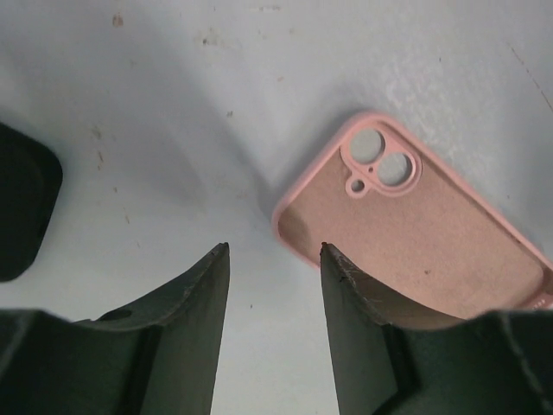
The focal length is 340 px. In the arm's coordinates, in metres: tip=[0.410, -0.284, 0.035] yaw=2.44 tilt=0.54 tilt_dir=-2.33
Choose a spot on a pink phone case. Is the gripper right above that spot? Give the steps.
Pink phone case: pixel (425, 235)
Spot straight below the gripper: (271, 235)
Error right in the image ~ 0.077 m
Error up in the image ~ -0.003 m
Image right, in the arm's axes = (cos(yaw), sin(yaw)) = (cos(2.44), sin(2.44)) = (-0.764, 0.645)
Image up, in the arm's axes = (-sin(yaw), cos(yaw)) = (-0.645, -0.764)
Move = error right * image right + error up * image up = 0.077 * (-0.764, 0.645) + (-0.003) * (-0.645, -0.764) = (-0.057, 0.052) m
Goal = tip + move = (0.410, -0.284) + (-0.057, 0.052) = (0.353, -0.232) m
Length of the move = sqrt((-0.057)**2 + 0.052**2) = 0.077 m
Lined up (within 0.02 m)? 0.077 >= 0.02, so no
